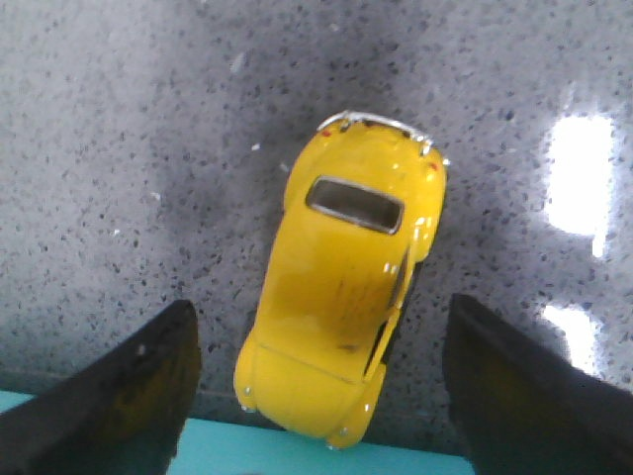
Could you check if the point at [376, 169] is closer to the camera than 210mm?
Yes.
What depth would a depth sensor at the camera report for the point at [1, 70]?
Maybe 190mm.
the depth at the point at [19, 275]?
The depth is 204mm.
Can you tell how far the point at [282, 124] is from the camera?
The point at [282, 124] sits about 164mm away.
Which one is more in the foreground, the point at [154, 243] or the point at [450, 235]?
Closer: the point at [450, 235]
